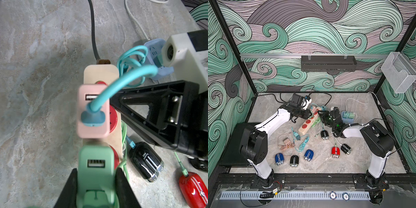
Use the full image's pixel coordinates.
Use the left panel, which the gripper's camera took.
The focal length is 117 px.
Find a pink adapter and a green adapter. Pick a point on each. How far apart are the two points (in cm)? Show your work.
Pink adapter: pixel (92, 131), depth ≈ 8.7 cm
Green adapter: pixel (94, 161), depth ≈ 8.3 cm
Difference across the image ≈ 1.9 cm
Depth difference = 8.7 - 8.3 = 0.4 cm
Total distance = sqrt(difference across the image^2 + depth difference^2) = sqrt(1.9^2 + 0.4^2) = 1.9 cm
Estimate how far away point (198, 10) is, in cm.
47.7
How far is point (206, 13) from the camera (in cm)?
46.3
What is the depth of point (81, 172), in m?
0.08
